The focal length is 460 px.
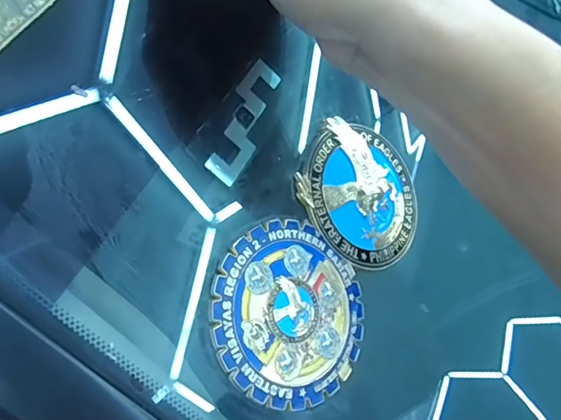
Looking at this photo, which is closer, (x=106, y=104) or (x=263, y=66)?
(x=106, y=104)

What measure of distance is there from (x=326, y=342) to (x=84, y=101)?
134 mm

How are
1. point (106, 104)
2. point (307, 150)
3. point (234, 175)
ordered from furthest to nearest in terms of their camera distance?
point (307, 150), point (234, 175), point (106, 104)

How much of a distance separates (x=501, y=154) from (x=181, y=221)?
0.117m

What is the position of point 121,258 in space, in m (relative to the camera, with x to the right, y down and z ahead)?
(-0.055, 0.017, 0.158)

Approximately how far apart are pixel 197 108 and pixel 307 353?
109 mm

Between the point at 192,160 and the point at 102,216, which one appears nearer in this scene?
the point at 102,216

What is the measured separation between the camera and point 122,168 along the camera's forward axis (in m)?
0.165

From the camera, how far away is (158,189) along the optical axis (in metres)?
0.171

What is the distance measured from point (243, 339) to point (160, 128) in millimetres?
87

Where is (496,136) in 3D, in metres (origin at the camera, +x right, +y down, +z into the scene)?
(0.073, -0.025, 0.164)

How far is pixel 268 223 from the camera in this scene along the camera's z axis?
0.628 ft

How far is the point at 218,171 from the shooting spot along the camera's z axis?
0.190 metres

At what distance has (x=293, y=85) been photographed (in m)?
0.222

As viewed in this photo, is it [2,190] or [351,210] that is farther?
[351,210]

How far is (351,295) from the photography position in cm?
20.9

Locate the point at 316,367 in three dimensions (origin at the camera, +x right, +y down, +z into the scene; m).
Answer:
(0.014, 0.064, 0.190)

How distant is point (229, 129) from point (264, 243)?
0.051 m

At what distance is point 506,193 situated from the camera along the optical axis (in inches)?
7.08

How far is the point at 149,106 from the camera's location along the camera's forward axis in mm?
177

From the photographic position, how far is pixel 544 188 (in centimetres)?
16.9

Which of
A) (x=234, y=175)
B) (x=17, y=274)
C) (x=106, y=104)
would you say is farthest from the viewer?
(x=234, y=175)

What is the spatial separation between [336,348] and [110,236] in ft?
0.340
